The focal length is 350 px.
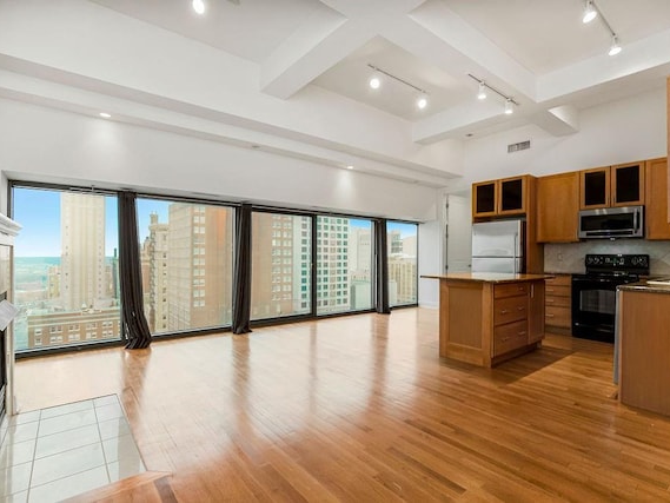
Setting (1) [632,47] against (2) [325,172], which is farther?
(2) [325,172]

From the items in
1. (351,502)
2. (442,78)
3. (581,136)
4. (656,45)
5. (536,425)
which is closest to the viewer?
(351,502)

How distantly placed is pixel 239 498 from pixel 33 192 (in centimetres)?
430

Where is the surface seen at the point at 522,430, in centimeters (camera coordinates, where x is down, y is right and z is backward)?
(118, 124, -230)

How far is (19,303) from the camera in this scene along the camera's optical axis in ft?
13.6

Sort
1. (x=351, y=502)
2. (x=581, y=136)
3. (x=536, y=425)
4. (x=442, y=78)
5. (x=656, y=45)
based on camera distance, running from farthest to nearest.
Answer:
(x=581, y=136), (x=442, y=78), (x=656, y=45), (x=536, y=425), (x=351, y=502)

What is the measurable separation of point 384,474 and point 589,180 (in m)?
5.26

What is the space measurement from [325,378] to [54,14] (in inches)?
160

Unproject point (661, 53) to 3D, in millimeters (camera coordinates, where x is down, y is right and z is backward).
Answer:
(-1947, 3214, -3387)

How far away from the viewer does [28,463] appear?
210cm

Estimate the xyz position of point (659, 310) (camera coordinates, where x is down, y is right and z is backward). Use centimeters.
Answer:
(43, 239, -252)

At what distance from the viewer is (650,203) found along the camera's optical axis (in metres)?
4.54

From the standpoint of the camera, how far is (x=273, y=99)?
4.48 metres

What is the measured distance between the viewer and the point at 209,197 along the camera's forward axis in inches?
199

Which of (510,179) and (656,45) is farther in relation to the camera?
(510,179)

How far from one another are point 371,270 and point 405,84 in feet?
12.2

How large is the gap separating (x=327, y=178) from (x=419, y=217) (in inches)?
96.8

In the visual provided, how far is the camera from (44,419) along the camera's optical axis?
2.64m

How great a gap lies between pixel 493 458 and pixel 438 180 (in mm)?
6053

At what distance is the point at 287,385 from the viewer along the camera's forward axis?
3181 millimetres

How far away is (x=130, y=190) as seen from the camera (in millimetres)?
4445

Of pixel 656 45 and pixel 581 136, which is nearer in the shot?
pixel 656 45

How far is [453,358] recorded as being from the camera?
384cm
